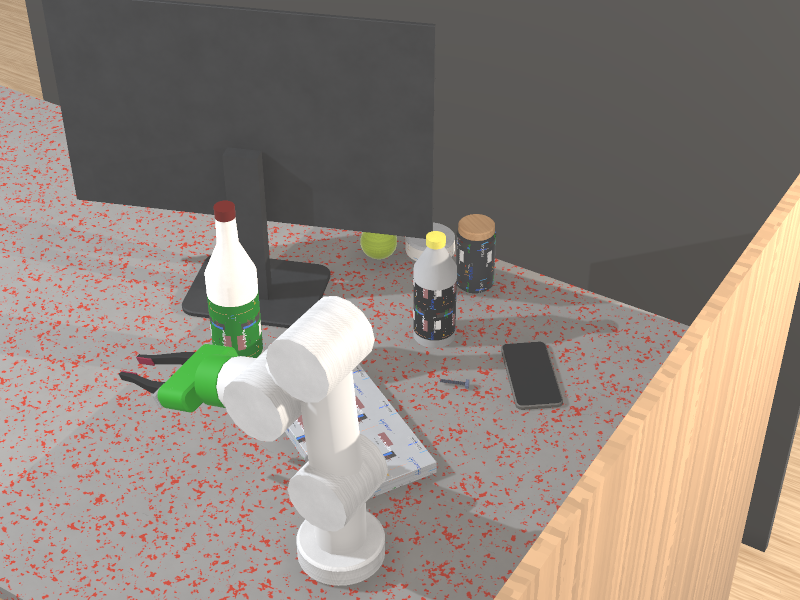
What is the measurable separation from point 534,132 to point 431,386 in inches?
24.37

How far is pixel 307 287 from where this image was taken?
2235 mm

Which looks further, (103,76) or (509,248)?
(509,248)

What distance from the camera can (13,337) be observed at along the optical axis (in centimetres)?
214.9

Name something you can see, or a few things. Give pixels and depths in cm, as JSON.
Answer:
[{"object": "bottle", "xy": [232, 289], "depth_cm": 194.7}, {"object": "jar", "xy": [475, 253], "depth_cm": 218.1}]

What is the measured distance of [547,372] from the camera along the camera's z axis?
206.5 cm

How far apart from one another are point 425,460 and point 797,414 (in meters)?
0.896

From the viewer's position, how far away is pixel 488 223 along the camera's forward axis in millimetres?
2185

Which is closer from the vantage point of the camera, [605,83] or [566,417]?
[566,417]

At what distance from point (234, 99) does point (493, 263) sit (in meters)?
0.508

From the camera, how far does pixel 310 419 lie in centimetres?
161.1

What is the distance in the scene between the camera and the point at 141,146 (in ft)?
6.904

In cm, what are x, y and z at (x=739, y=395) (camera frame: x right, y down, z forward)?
(48.1, 13.5, 190.6)

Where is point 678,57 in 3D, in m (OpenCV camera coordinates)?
(0.457, -0.398, 2.207)

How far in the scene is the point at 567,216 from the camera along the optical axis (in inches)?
98.72

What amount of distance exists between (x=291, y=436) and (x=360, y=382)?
144mm

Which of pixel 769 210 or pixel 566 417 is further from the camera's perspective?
pixel 769 210

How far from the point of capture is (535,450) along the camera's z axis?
1.942 meters
